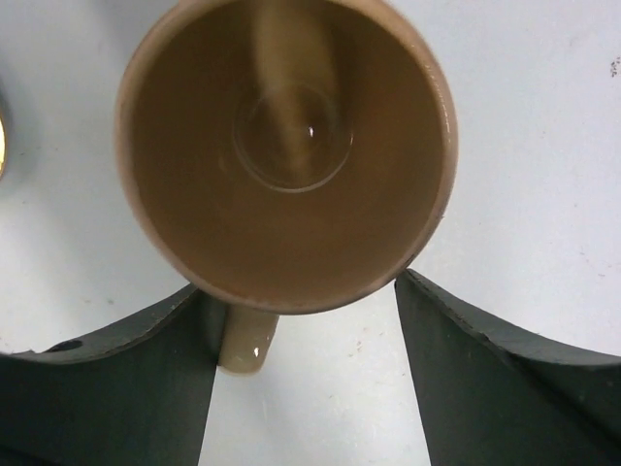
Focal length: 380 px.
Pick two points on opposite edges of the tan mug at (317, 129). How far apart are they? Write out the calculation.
Real size ~ 8.5 cm
Opposite edges: (144, 228), (436, 62)
Apparent size = sqrt((436 - 144)**2 + (228 - 62)**2) = 336 px
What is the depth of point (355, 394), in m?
0.231
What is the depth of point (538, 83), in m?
0.175
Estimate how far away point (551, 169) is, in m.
0.189
